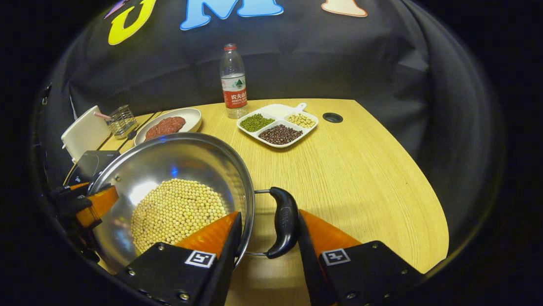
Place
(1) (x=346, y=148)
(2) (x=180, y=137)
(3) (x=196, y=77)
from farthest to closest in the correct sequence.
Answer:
(3) (x=196, y=77) → (1) (x=346, y=148) → (2) (x=180, y=137)

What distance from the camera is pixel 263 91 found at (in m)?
0.476

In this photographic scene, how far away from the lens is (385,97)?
16.42 inches

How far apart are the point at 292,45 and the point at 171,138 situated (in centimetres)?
43.2

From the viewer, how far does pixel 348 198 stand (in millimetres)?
199

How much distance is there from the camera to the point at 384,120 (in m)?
0.467

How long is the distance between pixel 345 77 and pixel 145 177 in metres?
0.602

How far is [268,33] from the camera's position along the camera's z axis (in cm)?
33.9

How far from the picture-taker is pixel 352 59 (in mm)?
365

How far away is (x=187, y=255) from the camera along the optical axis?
0.061 m

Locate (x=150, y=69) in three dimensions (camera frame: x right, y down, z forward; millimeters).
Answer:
(-458, -359, 383)

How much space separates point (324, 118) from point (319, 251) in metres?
0.359

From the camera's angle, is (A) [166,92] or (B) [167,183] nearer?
(B) [167,183]

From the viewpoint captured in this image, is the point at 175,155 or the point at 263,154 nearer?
the point at 175,155

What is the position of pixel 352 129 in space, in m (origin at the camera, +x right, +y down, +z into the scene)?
(0.191, -0.063, 0.335)

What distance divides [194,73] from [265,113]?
0.314 m

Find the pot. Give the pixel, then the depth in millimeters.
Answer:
[171,166], 223 millimeters

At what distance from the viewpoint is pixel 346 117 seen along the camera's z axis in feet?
1.242
